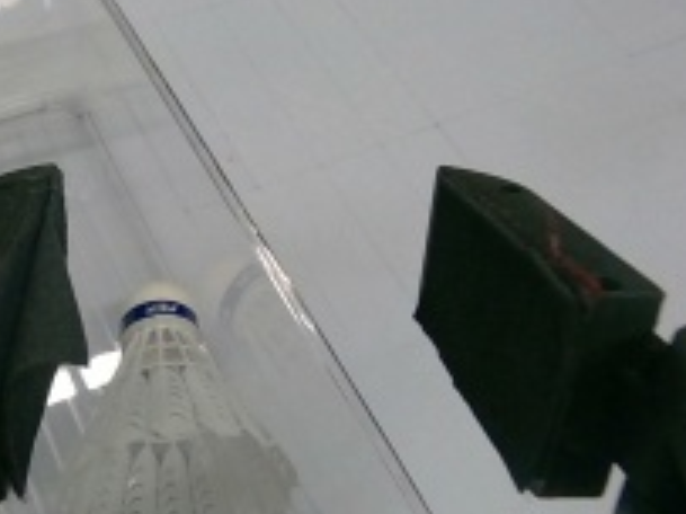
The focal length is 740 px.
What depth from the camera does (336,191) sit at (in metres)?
0.30

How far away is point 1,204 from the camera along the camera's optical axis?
91 millimetres

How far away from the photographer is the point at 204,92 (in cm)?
31.1

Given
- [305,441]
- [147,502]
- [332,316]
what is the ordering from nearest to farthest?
[147,502]
[305,441]
[332,316]

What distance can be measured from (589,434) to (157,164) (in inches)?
8.96

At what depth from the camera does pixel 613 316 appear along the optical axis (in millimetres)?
84

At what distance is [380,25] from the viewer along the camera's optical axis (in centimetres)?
35.9

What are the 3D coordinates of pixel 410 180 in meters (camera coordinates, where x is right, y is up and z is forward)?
(0.026, 0.031, 0.314)

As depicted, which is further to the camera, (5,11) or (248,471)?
(5,11)

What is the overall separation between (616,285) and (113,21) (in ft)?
0.60

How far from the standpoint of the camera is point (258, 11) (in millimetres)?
345

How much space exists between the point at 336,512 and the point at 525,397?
0.511 ft

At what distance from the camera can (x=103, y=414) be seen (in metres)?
0.20

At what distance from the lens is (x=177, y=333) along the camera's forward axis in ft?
0.70

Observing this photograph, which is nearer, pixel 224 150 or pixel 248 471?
pixel 248 471

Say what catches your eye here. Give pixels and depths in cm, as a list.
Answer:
- tray (170, 120): 20.5 cm

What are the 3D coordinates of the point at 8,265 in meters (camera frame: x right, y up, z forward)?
(-0.039, -0.001, 0.080)

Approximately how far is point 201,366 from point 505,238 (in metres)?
0.13
